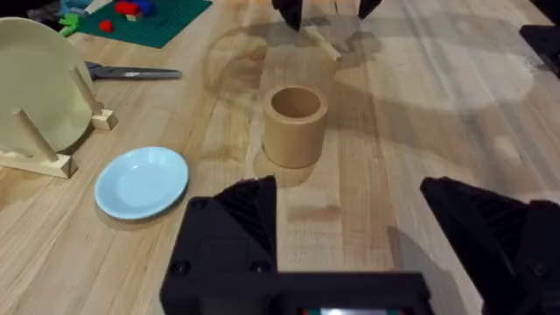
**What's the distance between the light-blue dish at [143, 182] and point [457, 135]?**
About 31.7 cm

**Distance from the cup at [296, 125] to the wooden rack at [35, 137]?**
About 21.6 cm

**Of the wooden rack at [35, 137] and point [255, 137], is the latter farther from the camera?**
Yes

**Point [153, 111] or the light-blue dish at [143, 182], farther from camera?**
Point [153, 111]

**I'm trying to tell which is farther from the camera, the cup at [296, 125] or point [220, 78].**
Point [220, 78]

